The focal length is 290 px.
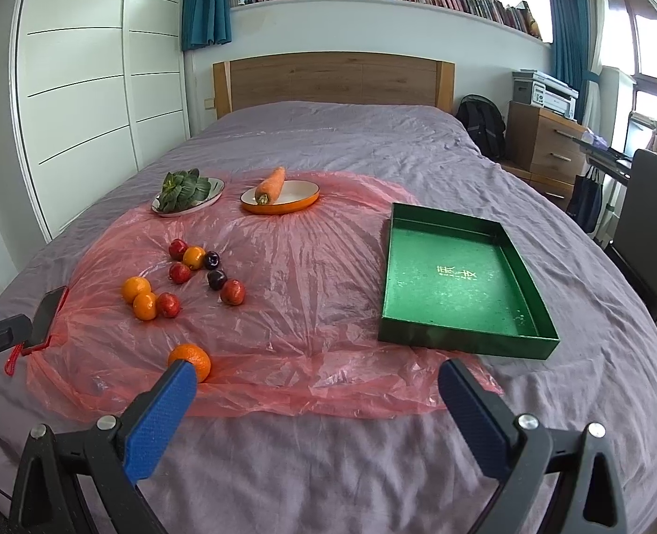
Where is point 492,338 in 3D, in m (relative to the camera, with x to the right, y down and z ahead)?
(0.174, 0.073, 0.262)

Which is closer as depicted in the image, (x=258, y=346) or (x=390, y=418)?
(x=390, y=418)

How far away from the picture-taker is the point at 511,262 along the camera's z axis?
411mm

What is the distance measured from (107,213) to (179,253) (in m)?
0.405

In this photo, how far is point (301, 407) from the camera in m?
0.223

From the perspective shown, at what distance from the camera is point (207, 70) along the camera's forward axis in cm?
154.3

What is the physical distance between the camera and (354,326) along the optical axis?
30.9 centimetres

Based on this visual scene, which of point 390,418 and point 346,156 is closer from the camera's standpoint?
point 390,418

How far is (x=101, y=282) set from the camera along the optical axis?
1.176 ft

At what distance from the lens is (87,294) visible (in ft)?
1.113

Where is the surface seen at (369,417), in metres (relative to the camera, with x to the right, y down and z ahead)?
(0.036, 0.129, 0.221)

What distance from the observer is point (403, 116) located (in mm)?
1329

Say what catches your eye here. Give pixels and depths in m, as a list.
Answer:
- shallow rectangular green tray (460, 337): 0.271 m
- wrinkled mauve cover (325, 477): 0.183 m
- crumpled pink plastic sheet (306, 290): 0.355 m

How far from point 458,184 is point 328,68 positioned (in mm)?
1310

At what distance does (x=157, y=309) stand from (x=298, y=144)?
87.4cm

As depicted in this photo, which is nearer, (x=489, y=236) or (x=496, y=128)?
(x=489, y=236)

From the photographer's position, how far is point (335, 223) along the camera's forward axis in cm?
49.8

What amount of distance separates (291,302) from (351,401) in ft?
0.476
